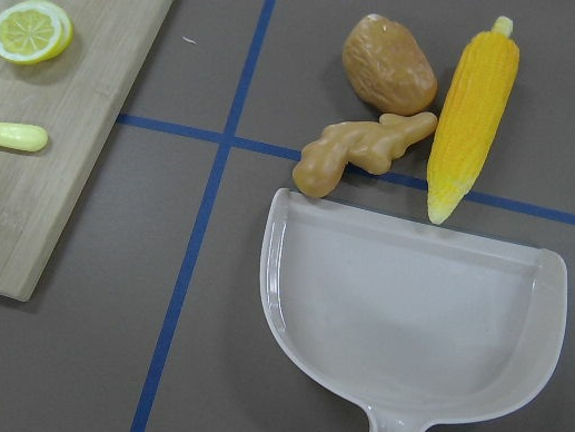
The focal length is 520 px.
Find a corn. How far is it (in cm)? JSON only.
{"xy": [485, 75], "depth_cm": 42.3}
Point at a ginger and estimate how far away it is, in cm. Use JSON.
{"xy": [366, 144], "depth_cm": 42.1}
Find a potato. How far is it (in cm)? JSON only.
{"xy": [388, 69], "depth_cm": 42.2}
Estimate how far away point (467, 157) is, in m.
0.41
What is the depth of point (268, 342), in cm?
39.5
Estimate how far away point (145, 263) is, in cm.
40.8
